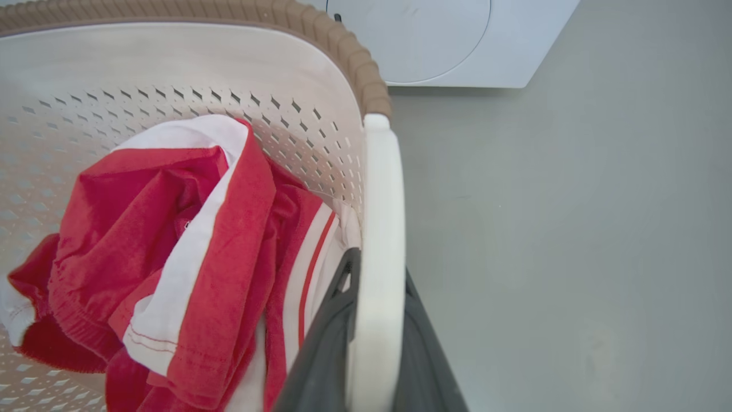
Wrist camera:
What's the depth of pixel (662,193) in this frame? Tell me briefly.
Somewhere near 219 mm.

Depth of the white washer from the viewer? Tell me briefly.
Depth: 194 mm.

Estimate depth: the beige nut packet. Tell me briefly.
This image doesn't seem to have a beige nut packet in it.

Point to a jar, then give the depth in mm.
I can't tell, because I don't see any jar.

